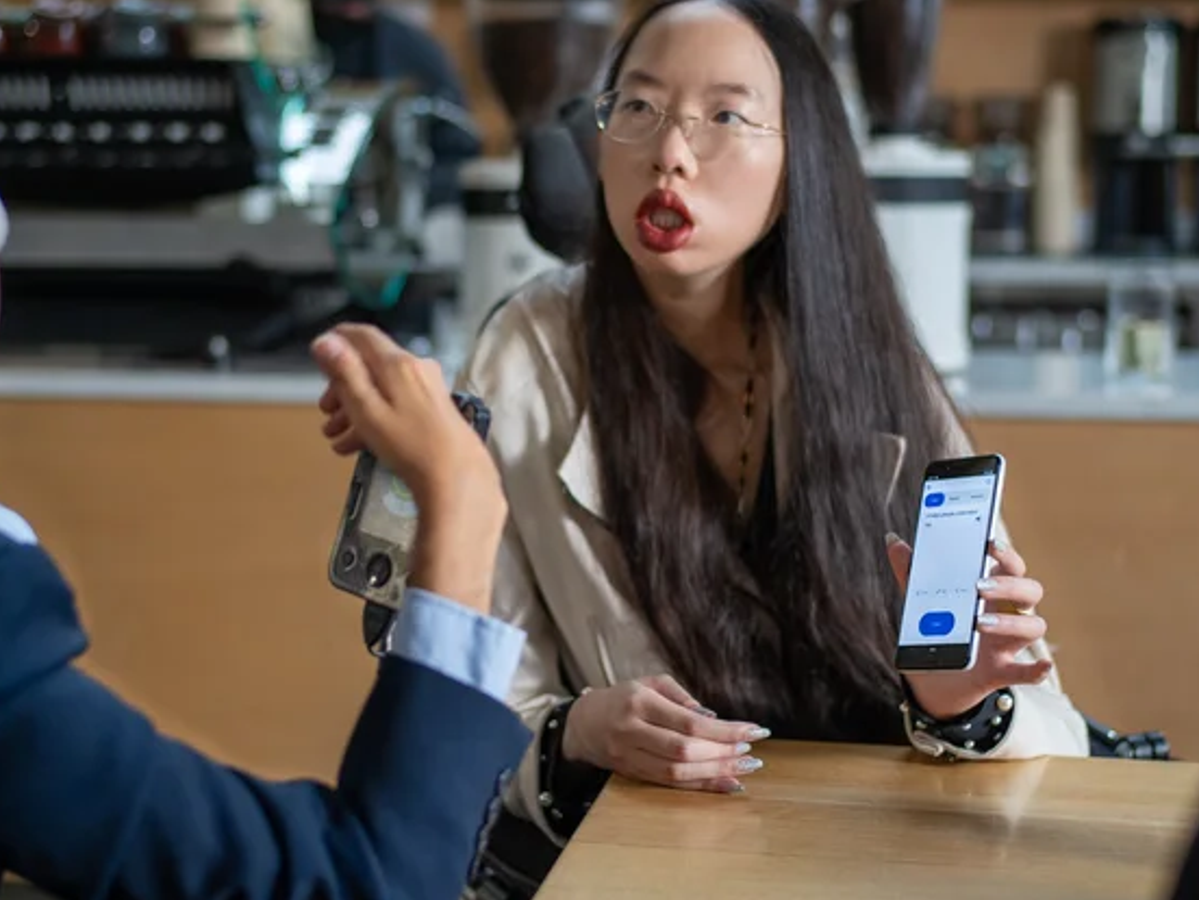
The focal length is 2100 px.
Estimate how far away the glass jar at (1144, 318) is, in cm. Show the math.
Opposite edges: (1146, 268), (1138, 380)
True size ≈ 17.3 cm
Size in pixels = √((1146 − 1138)² + (380 − 268)²) = 112 px
Distance = focal length × true size / size in pixels = 2100 × 17.3 / 112 = 324.4 cm
